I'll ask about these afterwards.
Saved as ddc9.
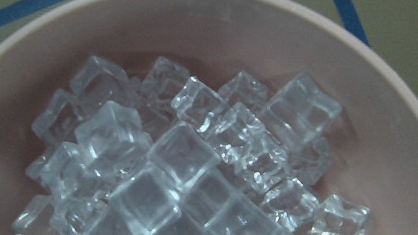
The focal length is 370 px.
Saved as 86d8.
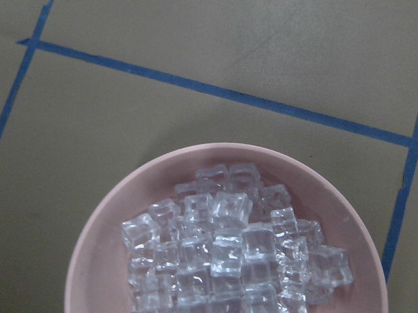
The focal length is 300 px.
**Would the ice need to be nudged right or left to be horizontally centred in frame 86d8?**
Left.

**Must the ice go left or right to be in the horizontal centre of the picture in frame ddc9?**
Left.

